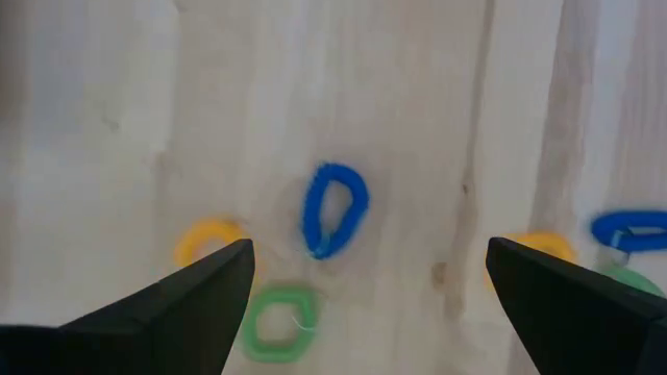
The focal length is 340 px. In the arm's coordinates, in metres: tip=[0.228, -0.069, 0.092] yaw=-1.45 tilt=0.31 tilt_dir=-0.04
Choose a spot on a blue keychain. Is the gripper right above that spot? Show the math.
Blue keychain: at (334, 208)
Where the gripper would land: (345, 215)
Offset right in the picture ≈ -0.006 m
Offset up in the picture ≈ 0.005 m
Picture right, in the arm's axes = (cos(yaw), sin(yaw)) = (cos(-1.45), sin(-1.45)) = (0.121, -0.993)
Picture up, in the arm's axes = (-sin(yaw), cos(yaw)) = (0.993, 0.121)
Move = offset right * picture right + offset up * picture up = -0.006 * (0.121, -0.993) + 0.005 * (0.993, 0.121) = (0.004, 0.007) m
Target = tip + move = (0.228, -0.069) + (0.004, 0.007) = (0.232, -0.062) m
Length of the move = sqrt(0.004^2 + 0.007^2) = 0.008 m
Lined up (within 0.02 m)? 0.008 < 0.02, so yes
